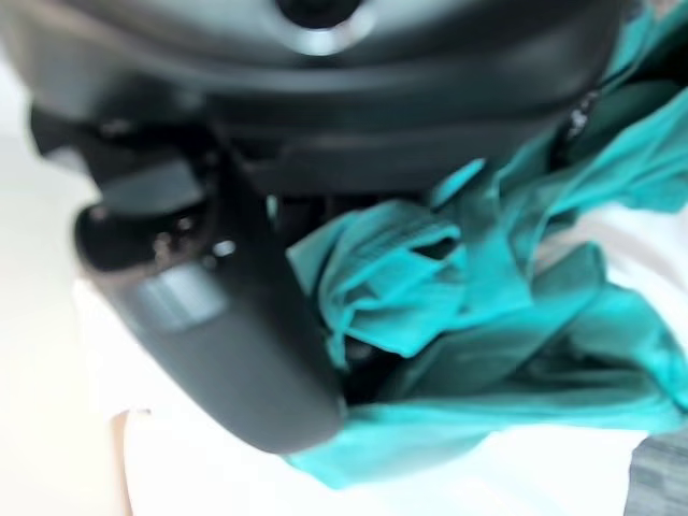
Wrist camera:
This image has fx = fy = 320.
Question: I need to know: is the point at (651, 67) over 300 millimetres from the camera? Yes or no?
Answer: No

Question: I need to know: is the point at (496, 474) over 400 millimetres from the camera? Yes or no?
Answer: No

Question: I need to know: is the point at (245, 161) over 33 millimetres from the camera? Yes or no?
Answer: Yes

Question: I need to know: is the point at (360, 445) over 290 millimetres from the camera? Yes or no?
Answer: No

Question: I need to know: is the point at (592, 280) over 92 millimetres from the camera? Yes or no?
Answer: Yes

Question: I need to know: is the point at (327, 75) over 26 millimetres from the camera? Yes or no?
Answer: Yes

